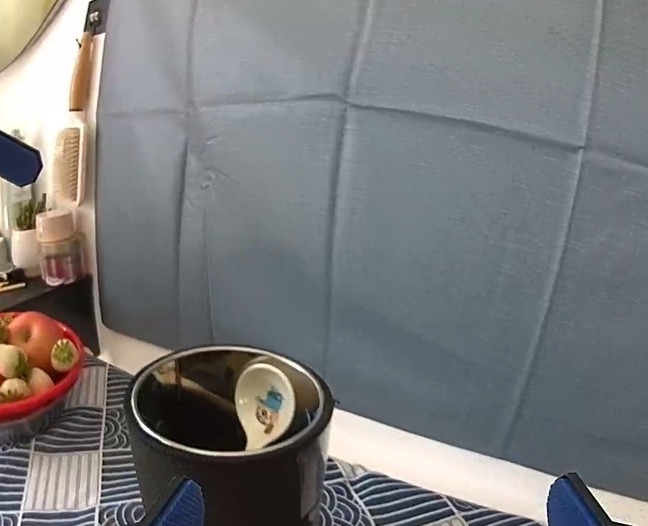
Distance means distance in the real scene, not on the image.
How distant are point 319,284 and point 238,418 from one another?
0.678ft

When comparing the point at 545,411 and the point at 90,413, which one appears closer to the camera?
the point at 545,411

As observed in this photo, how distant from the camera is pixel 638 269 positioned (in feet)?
1.024

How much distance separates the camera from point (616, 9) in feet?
0.927

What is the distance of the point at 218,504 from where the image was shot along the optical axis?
7.01 inches

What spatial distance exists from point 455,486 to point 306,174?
326 mm

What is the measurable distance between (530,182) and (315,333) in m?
0.256

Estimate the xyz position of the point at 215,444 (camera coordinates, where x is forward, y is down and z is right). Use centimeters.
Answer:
(25.7, 10.7, -6.8)

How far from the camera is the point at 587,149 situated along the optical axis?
12.53 inches

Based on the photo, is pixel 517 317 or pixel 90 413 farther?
pixel 90 413

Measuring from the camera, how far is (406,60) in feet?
1.223

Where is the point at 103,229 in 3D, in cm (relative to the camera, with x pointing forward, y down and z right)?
(59.4, -5.8, -30.9)

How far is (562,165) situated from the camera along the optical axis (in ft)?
1.082

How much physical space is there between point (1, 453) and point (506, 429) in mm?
497

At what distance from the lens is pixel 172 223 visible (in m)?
0.528

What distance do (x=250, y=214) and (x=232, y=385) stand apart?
9.53 inches

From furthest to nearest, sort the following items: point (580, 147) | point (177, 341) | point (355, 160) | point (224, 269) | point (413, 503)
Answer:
point (177, 341) > point (224, 269) > point (355, 160) > point (413, 503) > point (580, 147)

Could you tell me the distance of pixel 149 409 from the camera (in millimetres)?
221

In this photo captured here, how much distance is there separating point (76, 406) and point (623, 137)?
578mm

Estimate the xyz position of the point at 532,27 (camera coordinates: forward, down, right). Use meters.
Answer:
(0.320, -0.207, 0.164)

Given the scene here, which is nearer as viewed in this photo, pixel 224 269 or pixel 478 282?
pixel 478 282

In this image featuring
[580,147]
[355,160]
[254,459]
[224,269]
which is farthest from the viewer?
[224,269]

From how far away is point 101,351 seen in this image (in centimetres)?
65.5
